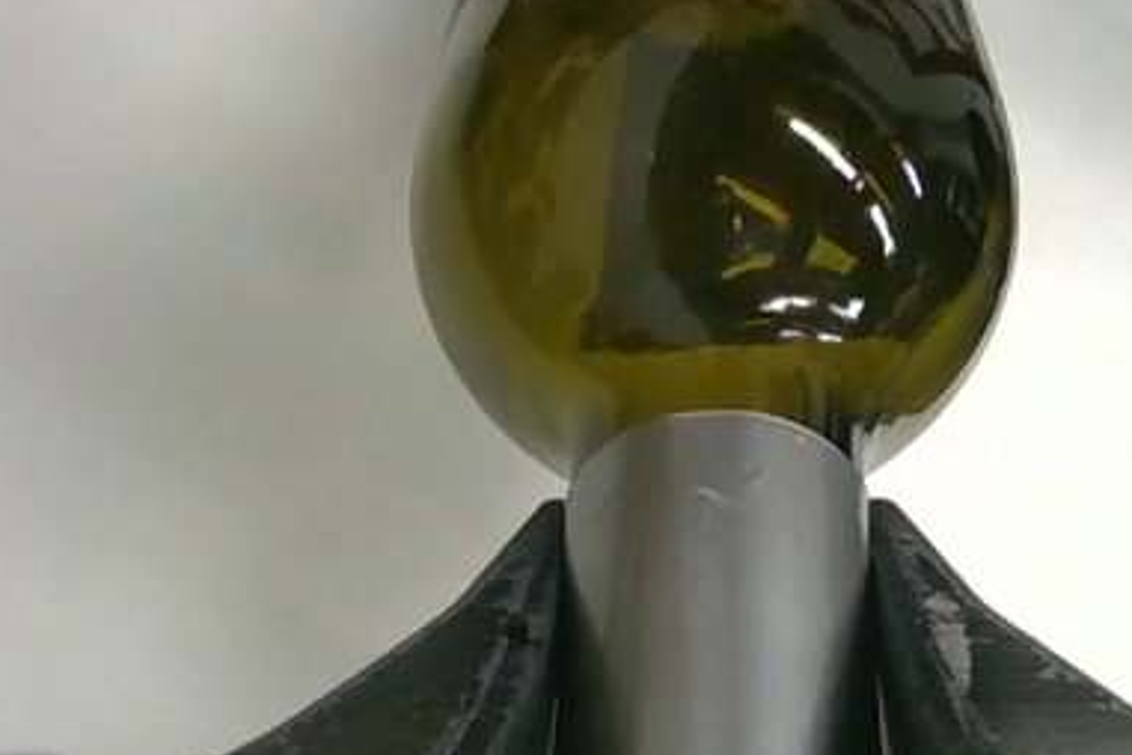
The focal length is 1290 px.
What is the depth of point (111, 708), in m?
0.21
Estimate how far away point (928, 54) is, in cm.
14.9
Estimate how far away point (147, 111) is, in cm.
25.1
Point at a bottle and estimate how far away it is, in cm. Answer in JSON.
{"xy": [717, 144], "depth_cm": 13.2}
